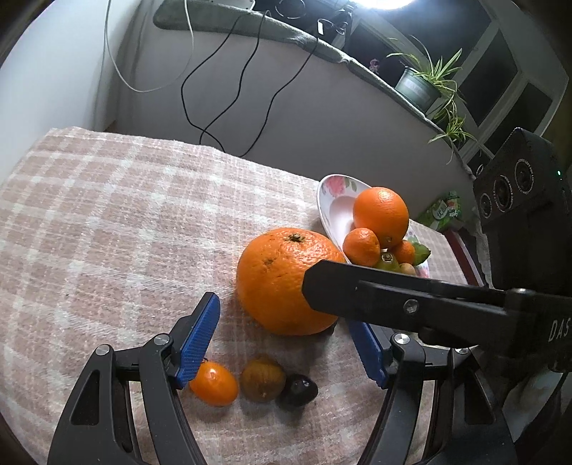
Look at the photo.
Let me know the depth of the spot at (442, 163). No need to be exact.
0.63 m
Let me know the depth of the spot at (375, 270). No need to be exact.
0.07 m
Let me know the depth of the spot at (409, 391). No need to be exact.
0.05 m
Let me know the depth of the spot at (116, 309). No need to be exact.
0.10 m
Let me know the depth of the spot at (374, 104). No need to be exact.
0.46 m
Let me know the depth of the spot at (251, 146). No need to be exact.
0.53 m
